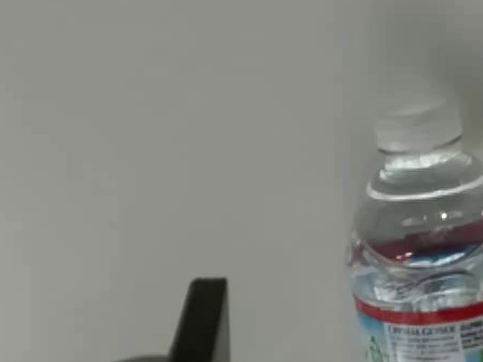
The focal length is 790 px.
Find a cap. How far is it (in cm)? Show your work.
Pixel: (417, 124)
Opposite edges: (375, 134), (459, 113)
Size in pixels = √((459 − 375)² + (134 − 113)²) = 87 px
True size ≈ 3.1 cm
Depth = focal length × true size ÷ size in pixels = 790 × 3.1 ÷ 87 = 28.1 cm
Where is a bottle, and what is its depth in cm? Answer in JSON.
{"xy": [442, 259], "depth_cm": 25.4}
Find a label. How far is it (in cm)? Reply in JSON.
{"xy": [456, 357], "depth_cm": 25.7}
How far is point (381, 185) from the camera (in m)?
0.28
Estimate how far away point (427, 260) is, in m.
0.26
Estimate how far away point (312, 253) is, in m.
0.32
